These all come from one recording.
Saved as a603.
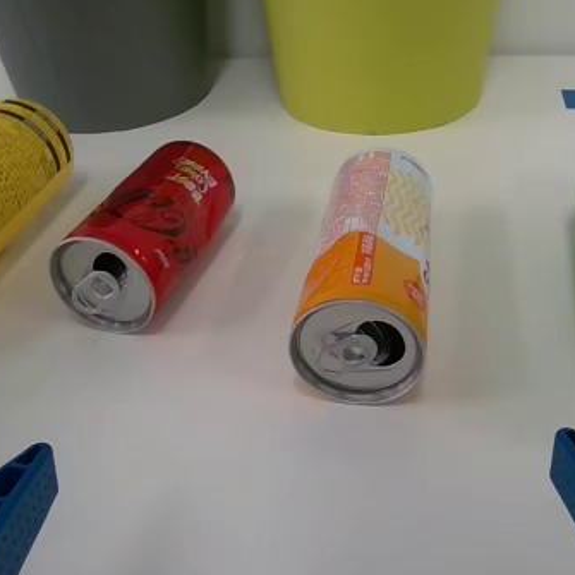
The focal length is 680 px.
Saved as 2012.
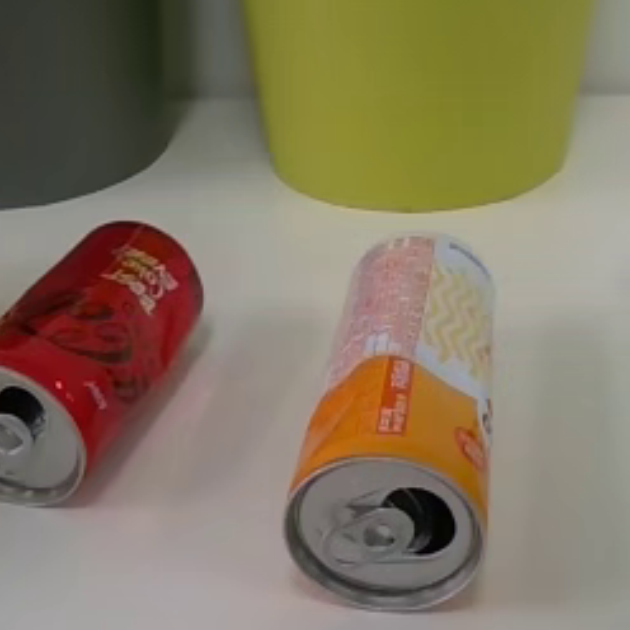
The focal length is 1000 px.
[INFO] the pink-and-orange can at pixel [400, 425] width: 4.8 centimetres
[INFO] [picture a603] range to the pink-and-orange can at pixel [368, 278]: 25.4 centimetres
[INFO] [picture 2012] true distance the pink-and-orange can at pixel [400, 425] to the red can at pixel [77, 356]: 10.8 centimetres
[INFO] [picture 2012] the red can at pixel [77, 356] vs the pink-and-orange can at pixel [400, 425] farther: the red can
